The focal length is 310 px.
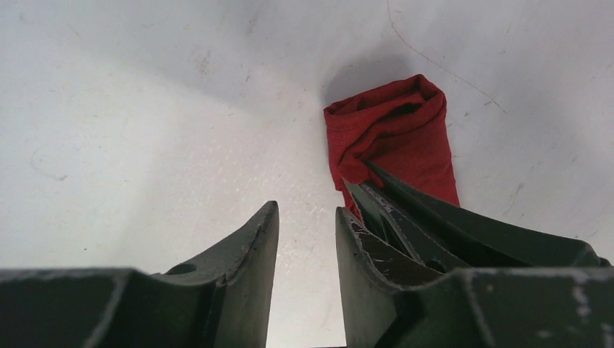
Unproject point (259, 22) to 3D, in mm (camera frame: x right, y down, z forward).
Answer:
(-24, -74, 150)

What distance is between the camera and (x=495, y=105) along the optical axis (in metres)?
0.241

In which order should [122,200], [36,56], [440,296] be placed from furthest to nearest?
[122,200]
[36,56]
[440,296]

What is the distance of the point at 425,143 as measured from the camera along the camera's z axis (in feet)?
0.691

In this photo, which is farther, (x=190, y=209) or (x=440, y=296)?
(x=190, y=209)

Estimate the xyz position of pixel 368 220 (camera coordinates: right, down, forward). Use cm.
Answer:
(3.7, 2.8, 18.9)

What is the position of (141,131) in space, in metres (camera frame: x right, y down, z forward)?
(-0.085, -0.022, 0.158)

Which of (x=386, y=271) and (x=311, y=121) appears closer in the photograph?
(x=386, y=271)

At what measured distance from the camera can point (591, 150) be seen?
1.098 feet

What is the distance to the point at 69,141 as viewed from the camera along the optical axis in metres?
0.149

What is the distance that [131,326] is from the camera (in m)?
0.035

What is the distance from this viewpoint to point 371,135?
0.635 feet

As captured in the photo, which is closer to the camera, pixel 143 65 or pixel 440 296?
pixel 440 296

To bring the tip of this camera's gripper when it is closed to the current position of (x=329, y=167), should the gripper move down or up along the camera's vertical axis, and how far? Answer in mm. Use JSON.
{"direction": "up", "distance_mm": 23}

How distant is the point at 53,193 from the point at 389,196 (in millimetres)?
184

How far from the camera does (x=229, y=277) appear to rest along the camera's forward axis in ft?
0.218

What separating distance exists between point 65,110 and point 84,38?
0.114 ft

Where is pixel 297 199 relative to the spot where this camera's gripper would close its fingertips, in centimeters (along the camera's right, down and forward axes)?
(-0.6, -0.1, 7.2)

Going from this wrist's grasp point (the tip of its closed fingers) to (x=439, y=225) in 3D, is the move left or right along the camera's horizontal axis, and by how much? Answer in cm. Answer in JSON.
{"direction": "right", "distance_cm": 6.9}

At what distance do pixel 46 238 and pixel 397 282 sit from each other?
0.646 feet

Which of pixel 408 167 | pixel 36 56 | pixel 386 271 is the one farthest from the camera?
pixel 408 167

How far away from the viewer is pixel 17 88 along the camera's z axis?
131mm

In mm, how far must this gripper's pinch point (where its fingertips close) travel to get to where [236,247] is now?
61

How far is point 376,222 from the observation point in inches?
7.11

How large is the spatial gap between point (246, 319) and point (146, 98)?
12.2cm

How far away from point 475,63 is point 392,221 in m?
0.130

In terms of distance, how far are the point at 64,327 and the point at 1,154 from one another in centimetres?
16.3
